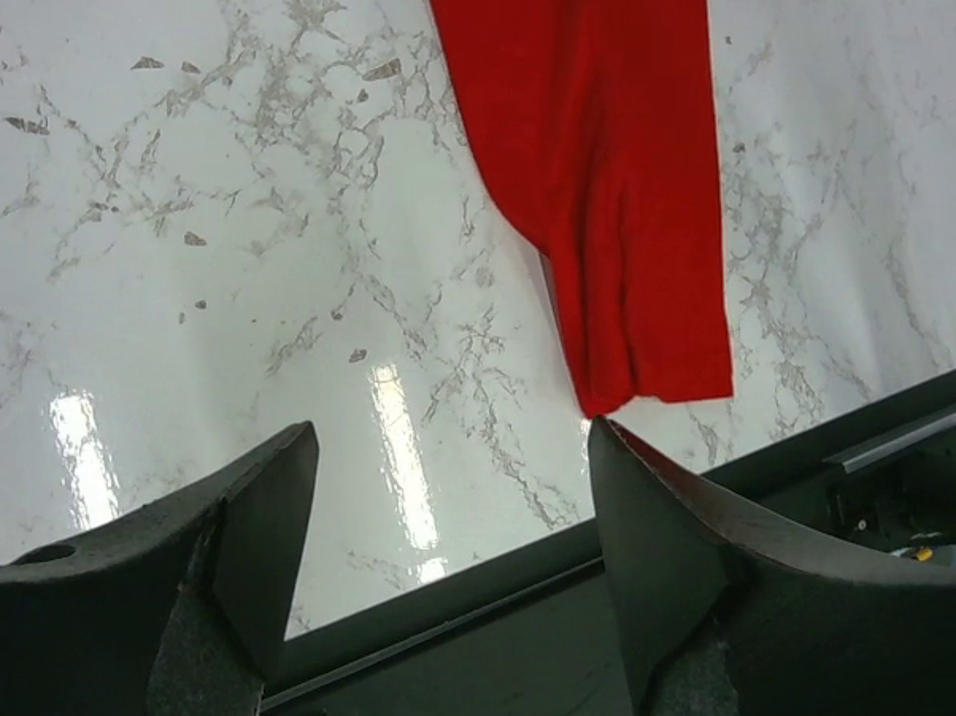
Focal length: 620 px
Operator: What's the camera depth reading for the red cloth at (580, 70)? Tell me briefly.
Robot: 41.1 centimetres or so.
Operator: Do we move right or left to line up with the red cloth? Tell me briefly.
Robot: The red cloth? right.
